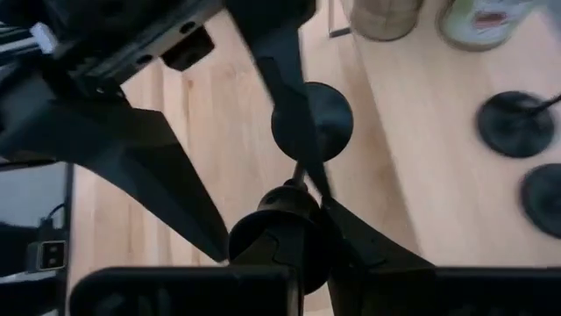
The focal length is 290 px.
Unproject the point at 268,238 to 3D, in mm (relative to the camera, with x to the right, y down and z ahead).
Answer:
(-4, 20, 71)

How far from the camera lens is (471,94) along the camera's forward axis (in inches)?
11.67

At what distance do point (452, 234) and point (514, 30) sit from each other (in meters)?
0.21

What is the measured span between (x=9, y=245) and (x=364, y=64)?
650mm

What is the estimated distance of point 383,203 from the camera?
42.1 centimetres

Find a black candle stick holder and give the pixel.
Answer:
(333,120)

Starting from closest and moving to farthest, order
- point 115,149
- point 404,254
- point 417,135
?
point 404,254 < point 115,149 < point 417,135

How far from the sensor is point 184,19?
10.0 centimetres

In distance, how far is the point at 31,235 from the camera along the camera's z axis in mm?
490

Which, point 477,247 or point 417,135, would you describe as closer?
point 477,247

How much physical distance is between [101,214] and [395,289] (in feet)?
1.84

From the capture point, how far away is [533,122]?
266mm

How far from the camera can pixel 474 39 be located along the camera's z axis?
287 millimetres

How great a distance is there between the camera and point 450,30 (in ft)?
0.98

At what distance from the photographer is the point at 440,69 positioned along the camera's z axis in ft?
1.01

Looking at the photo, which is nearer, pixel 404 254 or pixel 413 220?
pixel 404 254

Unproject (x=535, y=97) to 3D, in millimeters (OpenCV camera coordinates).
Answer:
(255, -63, 284)

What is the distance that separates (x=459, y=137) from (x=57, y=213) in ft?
2.06
